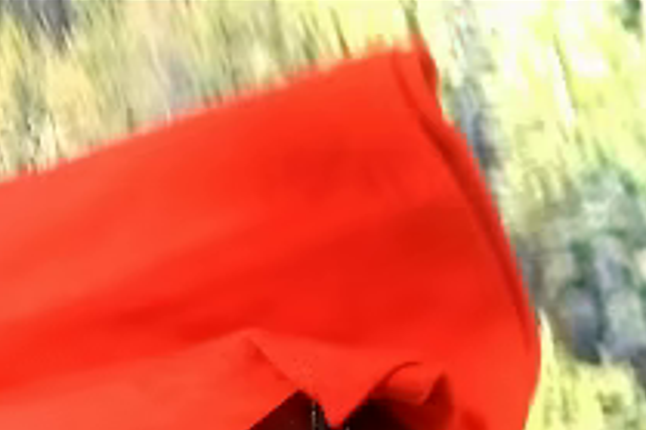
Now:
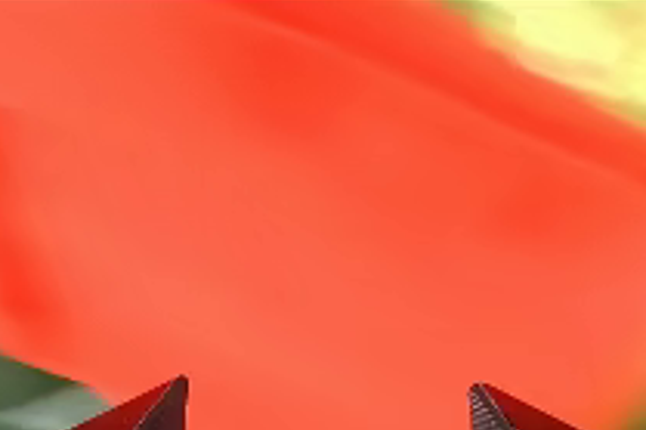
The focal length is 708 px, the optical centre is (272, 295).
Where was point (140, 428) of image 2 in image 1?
on the gripper
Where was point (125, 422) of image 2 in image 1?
on the gripper
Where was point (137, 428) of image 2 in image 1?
on the gripper
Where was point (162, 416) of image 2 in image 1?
on the gripper
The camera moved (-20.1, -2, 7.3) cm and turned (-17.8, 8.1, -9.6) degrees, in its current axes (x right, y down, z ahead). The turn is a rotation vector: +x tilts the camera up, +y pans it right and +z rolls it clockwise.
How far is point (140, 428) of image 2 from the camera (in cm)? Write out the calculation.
In image 1: it moves with the camera, so can't triangulate
Estimated depth ≈ 13.6 cm
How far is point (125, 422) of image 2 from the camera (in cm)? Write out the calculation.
In image 1: it moves with the camera, so can't triangulate
Estimated depth ≈ 13.7 cm
